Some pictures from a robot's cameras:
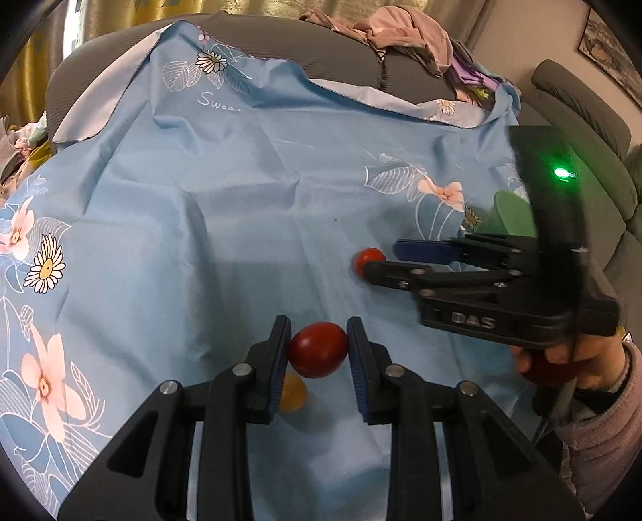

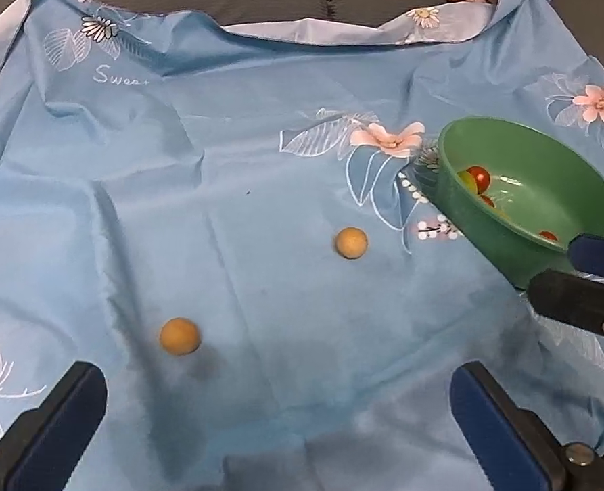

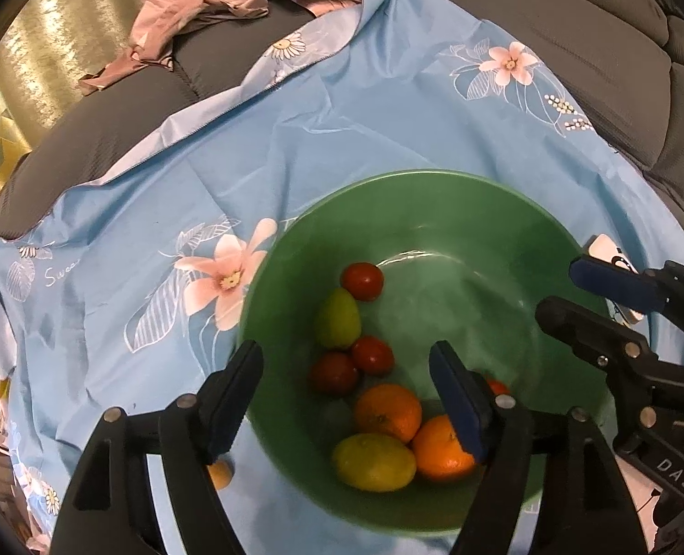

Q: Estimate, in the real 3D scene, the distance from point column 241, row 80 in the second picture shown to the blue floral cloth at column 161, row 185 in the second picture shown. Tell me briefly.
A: It comes to 27.9 cm.
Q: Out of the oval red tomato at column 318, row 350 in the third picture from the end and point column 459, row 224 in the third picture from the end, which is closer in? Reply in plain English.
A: The oval red tomato at column 318, row 350 in the third picture from the end, I think.
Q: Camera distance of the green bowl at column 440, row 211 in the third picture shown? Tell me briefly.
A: It's about 18.3 cm away.
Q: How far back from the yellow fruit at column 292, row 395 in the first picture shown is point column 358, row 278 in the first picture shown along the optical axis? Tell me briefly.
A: Just about 8.3 cm.
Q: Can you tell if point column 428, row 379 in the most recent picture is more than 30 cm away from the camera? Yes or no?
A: no
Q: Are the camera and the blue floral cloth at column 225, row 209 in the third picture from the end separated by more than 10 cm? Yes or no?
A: yes
